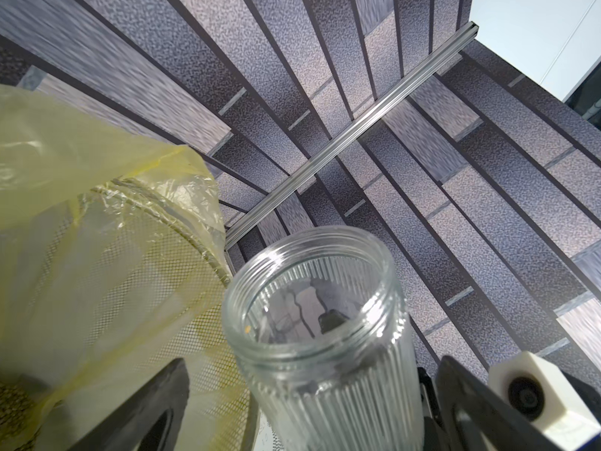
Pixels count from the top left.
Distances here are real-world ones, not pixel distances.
### Say how far the spot at column 44, row 283 is from the spot at column 580, row 303.
84.7 centimetres.

### Which one is farther, camera-wise: the spot at column 138, row 74 or the spot at column 384, row 70?
The spot at column 384, row 70.

### Which is closer: the spot at column 517, row 229, the spot at column 184, row 93?
The spot at column 184, row 93.

